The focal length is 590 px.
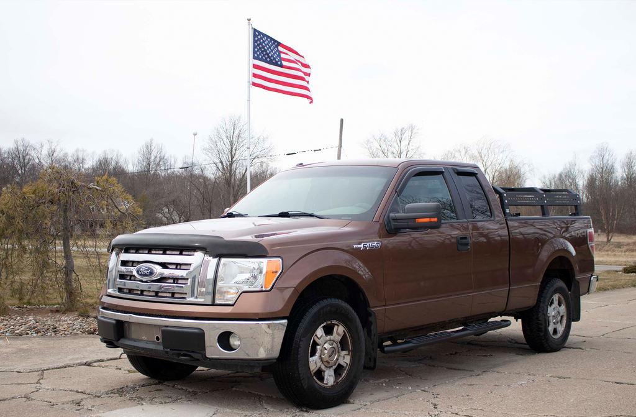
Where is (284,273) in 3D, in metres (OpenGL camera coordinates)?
(-0.23, -0.45, -4.05)

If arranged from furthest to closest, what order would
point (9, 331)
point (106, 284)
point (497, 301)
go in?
1. point (9, 331)
2. point (497, 301)
3. point (106, 284)

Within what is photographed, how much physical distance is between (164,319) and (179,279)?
288 mm

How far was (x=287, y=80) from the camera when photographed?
1881cm

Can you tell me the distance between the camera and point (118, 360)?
6.20 metres

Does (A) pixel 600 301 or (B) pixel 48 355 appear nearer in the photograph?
(B) pixel 48 355

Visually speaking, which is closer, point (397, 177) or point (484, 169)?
point (397, 177)

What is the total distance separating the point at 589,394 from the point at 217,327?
121 inches

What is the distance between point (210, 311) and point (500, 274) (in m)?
3.29

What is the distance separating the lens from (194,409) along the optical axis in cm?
426

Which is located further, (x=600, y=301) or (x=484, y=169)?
(x=484, y=169)

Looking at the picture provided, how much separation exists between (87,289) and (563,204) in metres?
7.30

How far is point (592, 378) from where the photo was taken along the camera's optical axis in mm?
5359

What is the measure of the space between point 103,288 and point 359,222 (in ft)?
7.03

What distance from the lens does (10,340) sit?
7.20 metres

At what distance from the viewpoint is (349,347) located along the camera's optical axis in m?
4.45

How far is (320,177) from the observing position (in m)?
5.68

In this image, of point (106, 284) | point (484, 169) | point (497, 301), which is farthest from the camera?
point (484, 169)

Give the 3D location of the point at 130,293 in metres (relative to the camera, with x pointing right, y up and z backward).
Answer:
(-1.40, -0.63, -4.40)

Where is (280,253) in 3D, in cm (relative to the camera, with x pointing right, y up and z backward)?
(-26, -31, -407)

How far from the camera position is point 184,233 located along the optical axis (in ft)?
14.1

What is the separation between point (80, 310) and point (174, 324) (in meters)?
5.87

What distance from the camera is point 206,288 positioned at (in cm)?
398
